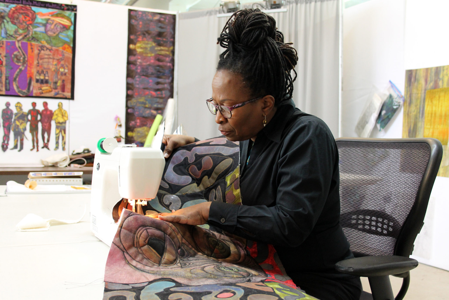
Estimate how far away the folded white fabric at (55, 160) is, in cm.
339.3
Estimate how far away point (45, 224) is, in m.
1.328
